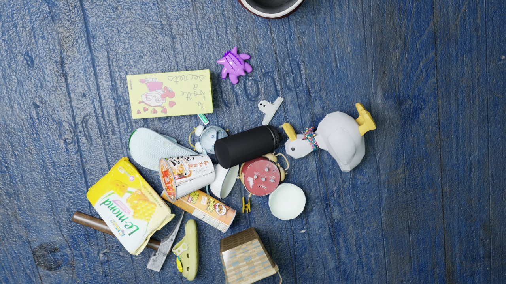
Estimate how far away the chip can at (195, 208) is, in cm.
107.0
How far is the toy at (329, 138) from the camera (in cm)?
109.6
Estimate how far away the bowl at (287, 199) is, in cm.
114.0
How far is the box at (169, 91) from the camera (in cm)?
99.8
